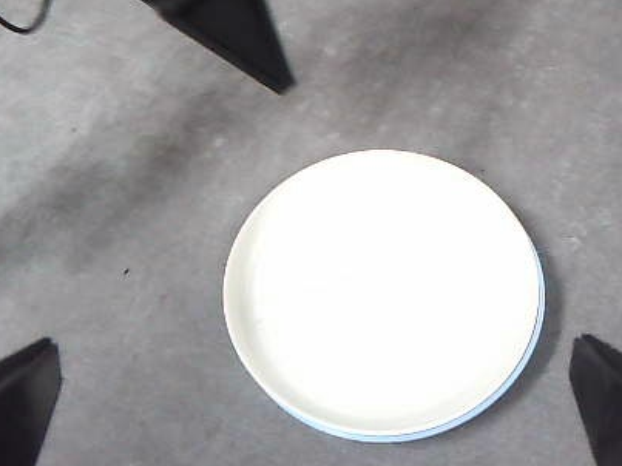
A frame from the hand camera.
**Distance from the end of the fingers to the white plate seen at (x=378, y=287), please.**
approx. 35.5 cm

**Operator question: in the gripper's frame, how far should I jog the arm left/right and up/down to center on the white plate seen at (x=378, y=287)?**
right by 4.3 cm; down by 16.0 cm

